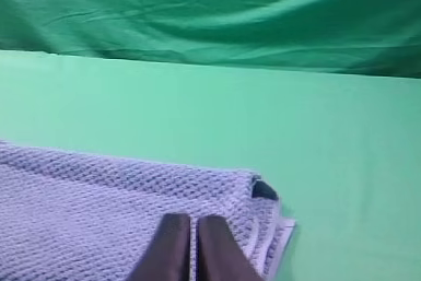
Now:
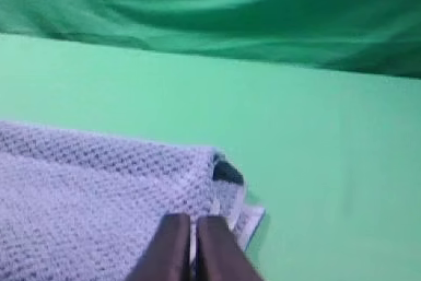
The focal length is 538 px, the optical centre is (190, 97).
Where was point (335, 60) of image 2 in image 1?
[355, 64]
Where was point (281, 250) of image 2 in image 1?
[310, 257]
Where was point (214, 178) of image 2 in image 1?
[253, 197]
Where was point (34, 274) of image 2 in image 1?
out of view
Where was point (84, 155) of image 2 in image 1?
[147, 182]
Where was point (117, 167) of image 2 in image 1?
[174, 192]
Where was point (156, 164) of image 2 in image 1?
[206, 188]
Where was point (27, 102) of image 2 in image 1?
[91, 126]
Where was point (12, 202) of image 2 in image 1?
[96, 228]
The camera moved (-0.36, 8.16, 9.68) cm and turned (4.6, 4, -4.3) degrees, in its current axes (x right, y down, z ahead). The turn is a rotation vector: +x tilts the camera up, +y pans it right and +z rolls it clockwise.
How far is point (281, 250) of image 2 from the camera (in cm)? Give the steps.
In image 1: (310, 257)
Lens distortion: small
Without the rotation = (310, 257) rotated by (-4.6, -4, 4.3) degrees = (260, 310)
Parallax in y = 310 − 250 = 60 px
Pixels from centre = 310 − 97 = 213 px
Depth = (focal length × move down − pixels from centre × move ahead) ÷ parallax = (538 × 8.16 − 213 × 9.68) ÷ 60 = (4390.08 − 2061.84) ÷ 60 = 2328.24 ÷ 60 = 38.8 cm
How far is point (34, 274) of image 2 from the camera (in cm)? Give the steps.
In image 1: out of view, so can't triangulate
Depth ≈ 33.2 cm
